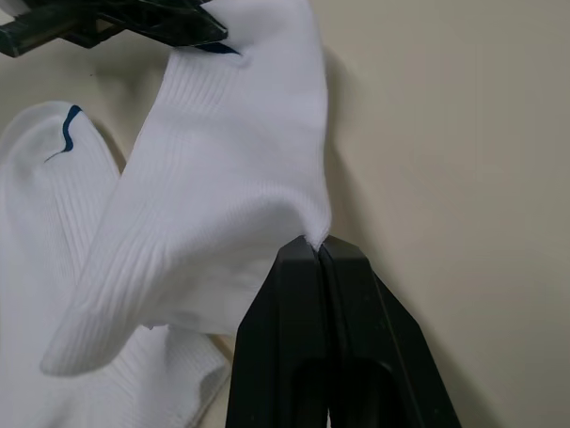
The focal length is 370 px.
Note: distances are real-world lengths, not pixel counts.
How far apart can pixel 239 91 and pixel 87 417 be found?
0.148 metres

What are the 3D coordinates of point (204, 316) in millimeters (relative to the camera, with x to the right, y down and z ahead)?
(-28, 35, 126)

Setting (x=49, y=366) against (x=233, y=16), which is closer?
(x=49, y=366)

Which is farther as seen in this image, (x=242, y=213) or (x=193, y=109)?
(x=193, y=109)

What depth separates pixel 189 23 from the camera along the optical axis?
16.9cm

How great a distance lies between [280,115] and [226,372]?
104 mm

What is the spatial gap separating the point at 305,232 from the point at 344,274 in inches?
1.03

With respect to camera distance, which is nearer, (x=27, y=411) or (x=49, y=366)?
(x=49, y=366)

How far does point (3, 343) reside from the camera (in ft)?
0.551

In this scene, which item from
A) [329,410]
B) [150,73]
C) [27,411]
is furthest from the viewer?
[150,73]

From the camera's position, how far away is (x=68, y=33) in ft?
0.580

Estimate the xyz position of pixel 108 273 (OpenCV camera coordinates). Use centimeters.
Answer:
(-4.8, 1.6, 10.0)

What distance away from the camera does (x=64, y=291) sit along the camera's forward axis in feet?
0.558

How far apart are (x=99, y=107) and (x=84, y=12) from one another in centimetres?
7.1

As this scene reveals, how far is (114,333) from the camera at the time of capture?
9.8 centimetres

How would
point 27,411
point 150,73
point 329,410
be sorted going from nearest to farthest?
point 329,410 → point 27,411 → point 150,73

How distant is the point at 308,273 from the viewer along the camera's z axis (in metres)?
0.072

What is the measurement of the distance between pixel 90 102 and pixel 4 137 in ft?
0.185

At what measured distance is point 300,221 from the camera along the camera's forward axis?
0.101 meters

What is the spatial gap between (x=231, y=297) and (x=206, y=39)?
12.4cm

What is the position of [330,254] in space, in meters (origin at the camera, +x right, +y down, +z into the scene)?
(0.010, 0.009, 0.079)

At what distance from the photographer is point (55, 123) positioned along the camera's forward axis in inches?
8.62

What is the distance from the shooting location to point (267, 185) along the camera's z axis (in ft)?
0.364
